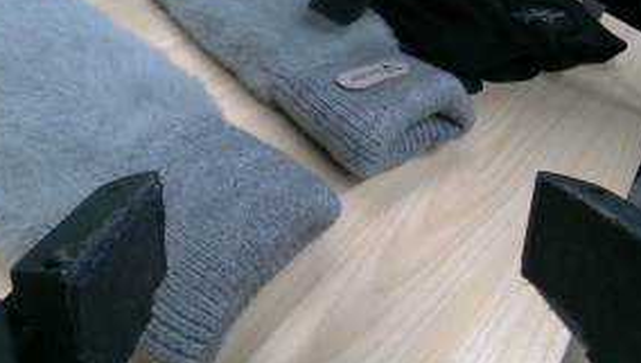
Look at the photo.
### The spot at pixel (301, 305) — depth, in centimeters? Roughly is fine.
17 centimeters

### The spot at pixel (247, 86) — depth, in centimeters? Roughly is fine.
24 centimeters

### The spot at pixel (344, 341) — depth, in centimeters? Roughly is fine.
17 centimeters

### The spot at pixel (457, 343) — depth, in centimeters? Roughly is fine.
18 centimeters

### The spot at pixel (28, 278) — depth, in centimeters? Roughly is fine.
6 centimeters

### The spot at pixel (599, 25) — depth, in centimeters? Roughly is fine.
38 centimeters

